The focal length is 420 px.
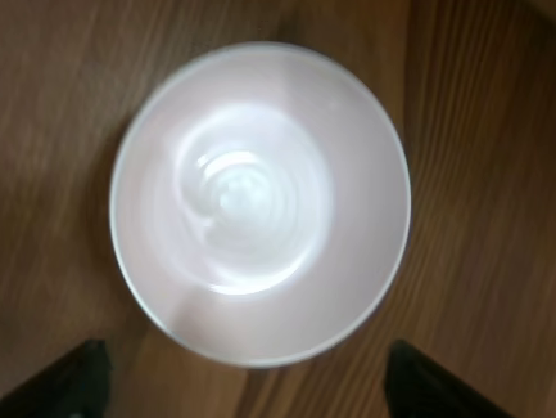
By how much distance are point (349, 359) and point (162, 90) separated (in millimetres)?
169

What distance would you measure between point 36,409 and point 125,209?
0.12 m

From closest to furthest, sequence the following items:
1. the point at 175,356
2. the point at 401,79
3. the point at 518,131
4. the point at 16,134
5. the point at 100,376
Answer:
1. the point at 100,376
2. the point at 16,134
3. the point at 175,356
4. the point at 401,79
5. the point at 518,131

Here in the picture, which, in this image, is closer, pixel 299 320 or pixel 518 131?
pixel 299 320

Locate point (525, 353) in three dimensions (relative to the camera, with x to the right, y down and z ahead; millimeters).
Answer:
(161, 94, 279)

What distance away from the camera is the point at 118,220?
6.67 inches

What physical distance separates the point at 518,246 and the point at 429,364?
0.23 meters

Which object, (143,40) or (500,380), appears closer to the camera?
(143,40)

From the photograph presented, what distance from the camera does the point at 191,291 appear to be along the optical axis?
19.3 cm

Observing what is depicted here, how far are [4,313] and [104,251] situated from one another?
1.88 inches

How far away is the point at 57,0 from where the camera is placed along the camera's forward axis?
0.17m

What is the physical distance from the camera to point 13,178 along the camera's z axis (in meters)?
0.17

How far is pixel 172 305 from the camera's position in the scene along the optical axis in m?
0.19

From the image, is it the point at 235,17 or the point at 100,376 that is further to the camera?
the point at 235,17

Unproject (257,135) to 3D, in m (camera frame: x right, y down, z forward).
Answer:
(-0.010, -0.035, 0.199)

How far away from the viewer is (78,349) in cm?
8.2

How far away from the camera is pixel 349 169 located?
0.21 m

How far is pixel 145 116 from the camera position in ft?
0.56

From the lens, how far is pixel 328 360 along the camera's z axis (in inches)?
8.91

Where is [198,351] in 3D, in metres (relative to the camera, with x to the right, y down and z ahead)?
(-0.037, 0.066, 0.190)

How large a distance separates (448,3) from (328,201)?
5.34 inches

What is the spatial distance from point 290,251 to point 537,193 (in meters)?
0.17

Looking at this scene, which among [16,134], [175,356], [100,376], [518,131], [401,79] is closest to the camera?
[100,376]
